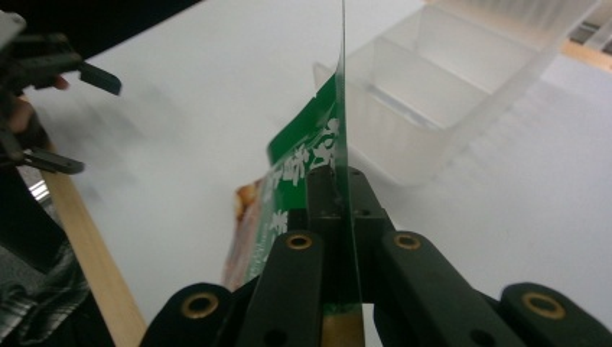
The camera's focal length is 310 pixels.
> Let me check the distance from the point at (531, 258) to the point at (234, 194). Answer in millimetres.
257 mm.
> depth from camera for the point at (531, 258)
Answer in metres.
0.242 m.
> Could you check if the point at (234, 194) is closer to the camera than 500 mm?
Yes.
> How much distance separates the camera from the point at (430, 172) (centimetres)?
26.7 cm.
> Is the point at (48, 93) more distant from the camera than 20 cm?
Yes.
